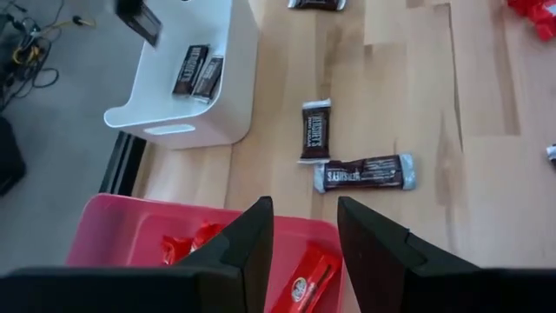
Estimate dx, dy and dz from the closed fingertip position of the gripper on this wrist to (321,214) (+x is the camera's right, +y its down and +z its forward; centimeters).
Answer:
(2.9, 3.3, 15.6)

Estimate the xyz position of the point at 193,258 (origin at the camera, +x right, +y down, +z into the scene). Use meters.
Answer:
(-0.019, 0.022, 0.061)

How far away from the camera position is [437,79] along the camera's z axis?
0.895 feet

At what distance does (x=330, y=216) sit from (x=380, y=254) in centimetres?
19.6

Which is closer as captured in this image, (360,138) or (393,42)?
(360,138)

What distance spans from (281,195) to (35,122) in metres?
2.448

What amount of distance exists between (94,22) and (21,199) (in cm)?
139.7

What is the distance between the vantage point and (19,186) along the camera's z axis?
1789 mm

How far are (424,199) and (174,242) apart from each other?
0.784 feet

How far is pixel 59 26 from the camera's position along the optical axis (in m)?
2.317

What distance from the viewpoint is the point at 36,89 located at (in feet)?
6.938

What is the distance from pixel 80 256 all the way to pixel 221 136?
0.576 ft

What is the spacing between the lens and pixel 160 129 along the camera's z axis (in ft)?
0.962

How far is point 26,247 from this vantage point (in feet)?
5.193

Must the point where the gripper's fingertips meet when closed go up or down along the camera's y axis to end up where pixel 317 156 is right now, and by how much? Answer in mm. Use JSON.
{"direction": "up", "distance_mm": 21}

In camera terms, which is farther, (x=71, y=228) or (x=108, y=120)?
(x=71, y=228)

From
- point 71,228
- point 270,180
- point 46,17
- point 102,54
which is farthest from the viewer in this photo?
point 46,17

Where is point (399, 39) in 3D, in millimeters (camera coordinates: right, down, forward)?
(128, -129, 301)

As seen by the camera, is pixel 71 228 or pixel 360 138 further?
pixel 71 228

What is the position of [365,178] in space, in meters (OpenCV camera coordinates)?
(0.076, 0.017, 0.252)

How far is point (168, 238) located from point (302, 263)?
0.459ft

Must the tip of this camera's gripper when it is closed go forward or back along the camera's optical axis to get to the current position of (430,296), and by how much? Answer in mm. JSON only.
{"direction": "back", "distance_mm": 58}

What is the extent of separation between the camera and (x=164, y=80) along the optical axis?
367mm

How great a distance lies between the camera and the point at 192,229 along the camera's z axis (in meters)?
0.302

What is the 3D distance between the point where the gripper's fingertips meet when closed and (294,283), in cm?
15.6

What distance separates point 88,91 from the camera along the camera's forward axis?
6.229 feet

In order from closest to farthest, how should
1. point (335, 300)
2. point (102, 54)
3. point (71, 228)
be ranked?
point (335, 300) → point (71, 228) → point (102, 54)
